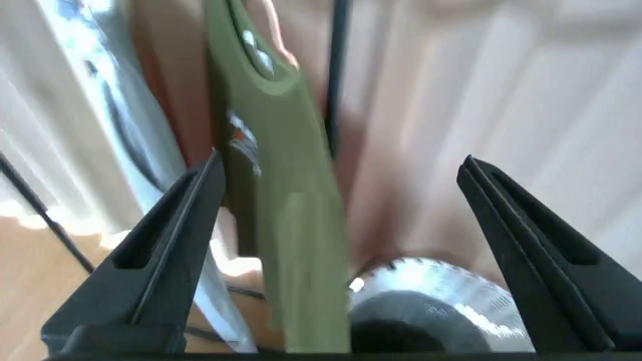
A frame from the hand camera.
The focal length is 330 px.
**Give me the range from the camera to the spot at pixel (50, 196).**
42.2 in

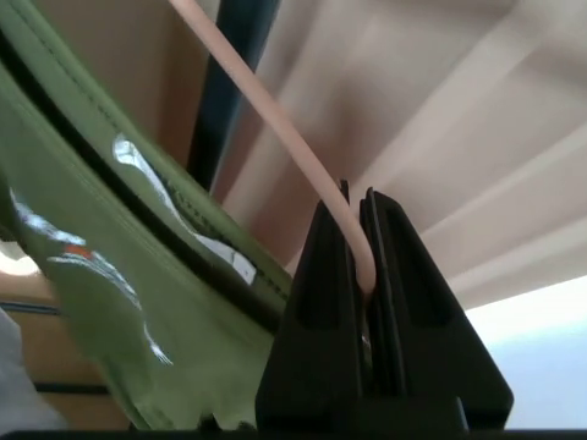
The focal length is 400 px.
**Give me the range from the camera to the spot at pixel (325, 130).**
18.9 in

